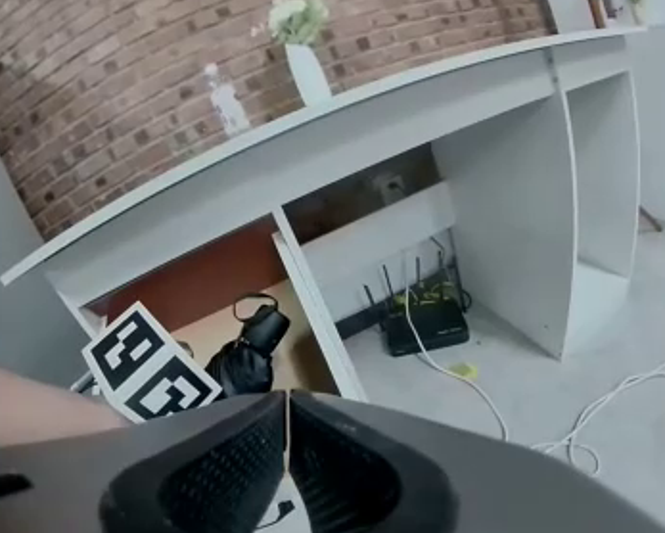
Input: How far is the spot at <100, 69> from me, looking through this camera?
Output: Estimated at 551 millimetres.
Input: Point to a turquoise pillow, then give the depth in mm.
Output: I don't see the turquoise pillow anywhere in the frame.
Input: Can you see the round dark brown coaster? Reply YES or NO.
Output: NO.
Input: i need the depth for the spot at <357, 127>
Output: That's 312 millimetres.
